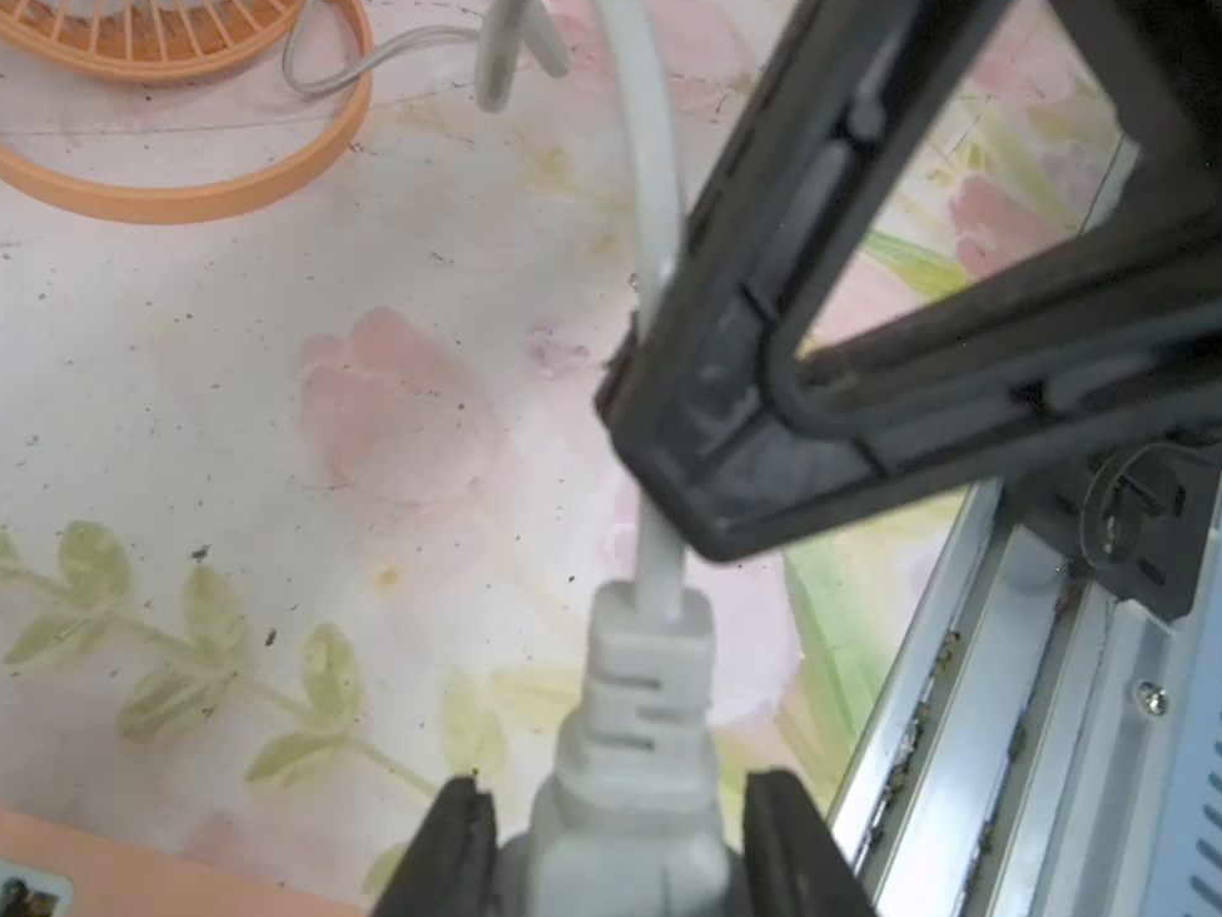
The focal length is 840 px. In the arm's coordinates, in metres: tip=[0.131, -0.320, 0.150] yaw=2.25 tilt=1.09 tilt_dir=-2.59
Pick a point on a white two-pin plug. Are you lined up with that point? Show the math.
White two-pin plug: pixel (621, 893)
Where the gripper would land if lowered straight down: (619, 821)
Offset right in the picture ≈ -0.002 m
Offset up in the picture ≈ -0.007 m
Picture right, in the arm's axes = (cos(yaw), sin(yaw)) = (cos(2.25), sin(2.25)) = (-0.628, 0.778)
Picture up, in the arm's axes = (-sin(yaw), cos(yaw)) = (-0.778, -0.628)
Move = offset right · picture right + offset up · picture up = -0.002 · (-0.628, 0.778) + (-0.007) · (-0.778, -0.628) = (0.007, 0.003) m
Target = tip + move = (0.131, -0.320) + (0.007, 0.003) = (0.138, -0.317) m
Length of the move = √(0.007² + 0.003²) = 0.008 m
Lined up (within 0.02 m)? 0.008 < 0.02, so yes
